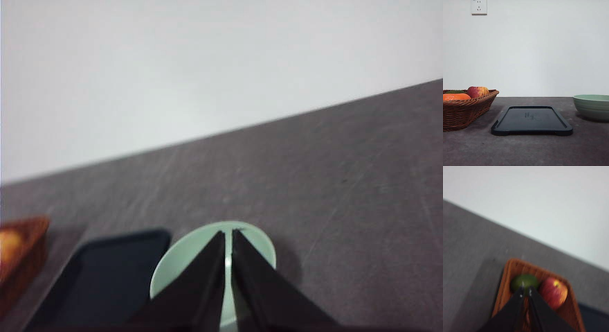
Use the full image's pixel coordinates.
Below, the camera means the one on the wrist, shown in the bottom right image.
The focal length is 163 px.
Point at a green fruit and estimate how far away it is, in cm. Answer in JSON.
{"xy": [524, 281], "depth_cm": 39.5}
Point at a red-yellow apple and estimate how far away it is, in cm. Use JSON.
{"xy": [554, 292], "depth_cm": 39.0}
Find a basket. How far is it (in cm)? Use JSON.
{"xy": [566, 310], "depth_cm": 40.7}
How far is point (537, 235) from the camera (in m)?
0.778
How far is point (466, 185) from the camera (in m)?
0.676
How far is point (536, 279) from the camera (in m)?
0.418
